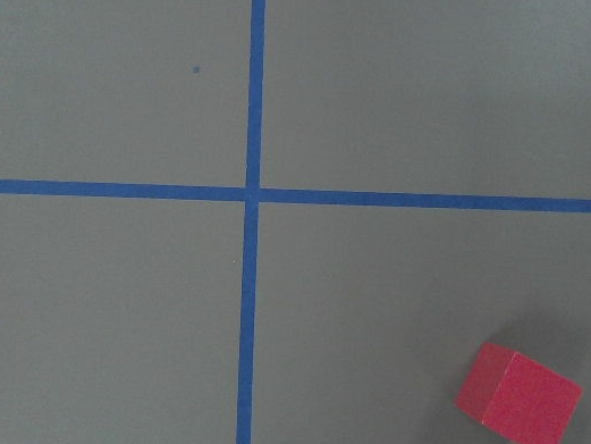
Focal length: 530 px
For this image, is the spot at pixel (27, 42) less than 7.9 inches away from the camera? No.
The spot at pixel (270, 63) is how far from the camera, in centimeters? Looks like 40 centimeters.
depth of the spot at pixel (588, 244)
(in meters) Looks like 0.40 meters.
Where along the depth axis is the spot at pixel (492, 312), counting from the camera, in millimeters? The camera is 389 millimeters from the spot at pixel (492, 312).
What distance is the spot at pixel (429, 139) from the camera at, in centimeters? About 40 centimeters.
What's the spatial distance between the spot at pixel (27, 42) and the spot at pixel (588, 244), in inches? Somewhere around 18 inches.
